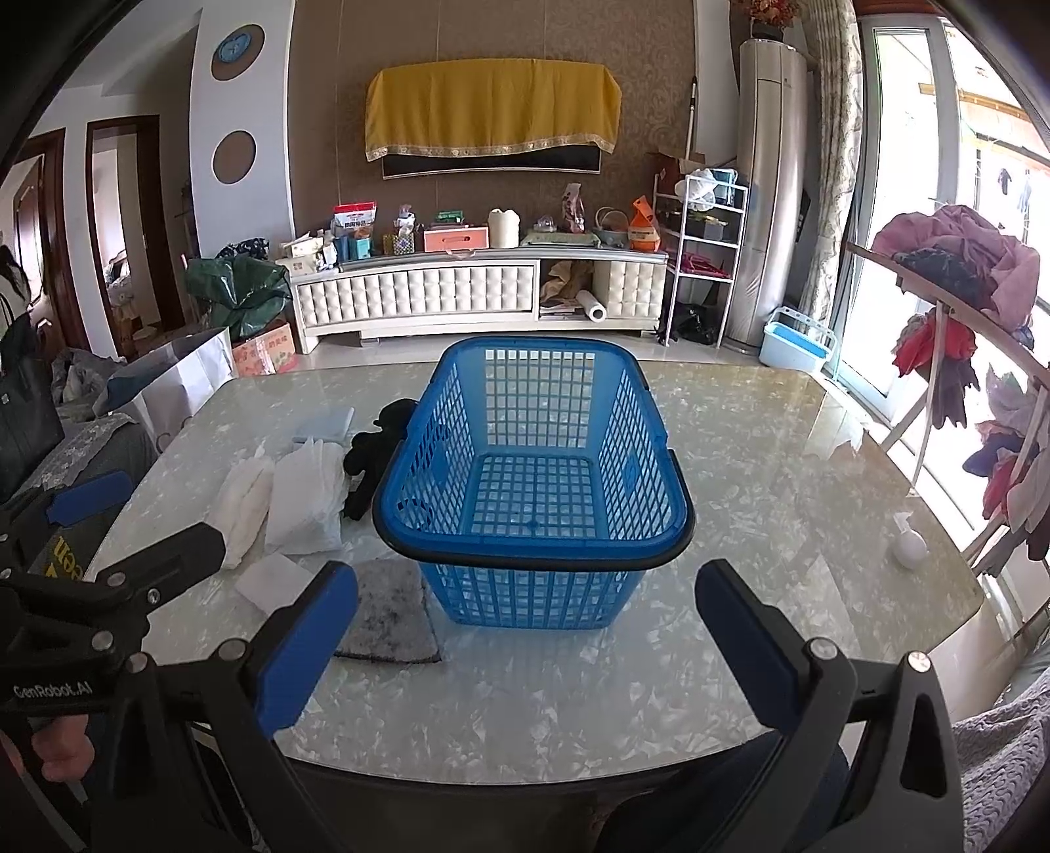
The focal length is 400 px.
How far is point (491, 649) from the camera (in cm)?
27.1
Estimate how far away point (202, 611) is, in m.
0.255
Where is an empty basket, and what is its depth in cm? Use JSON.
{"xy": [535, 485], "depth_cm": 40.7}
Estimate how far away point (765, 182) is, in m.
1.267
